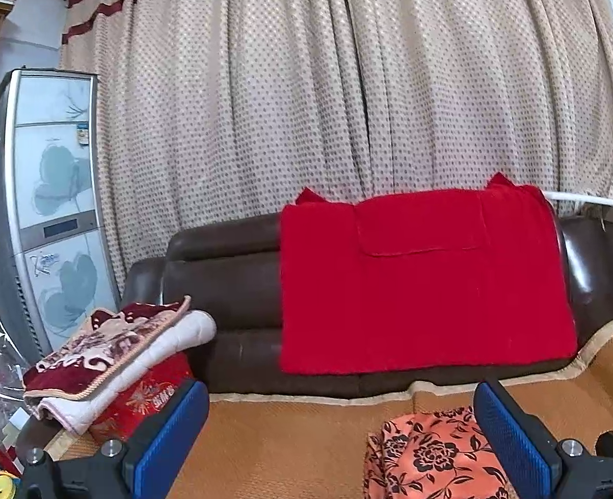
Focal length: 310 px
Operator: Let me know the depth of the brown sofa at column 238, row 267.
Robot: 40.6 inches.
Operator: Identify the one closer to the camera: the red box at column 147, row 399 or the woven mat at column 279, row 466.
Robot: The woven mat.
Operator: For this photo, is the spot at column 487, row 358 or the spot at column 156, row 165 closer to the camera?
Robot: The spot at column 487, row 358.
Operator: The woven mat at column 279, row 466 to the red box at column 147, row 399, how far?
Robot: 14.2 inches.
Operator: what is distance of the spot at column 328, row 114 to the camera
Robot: 44.3 inches.
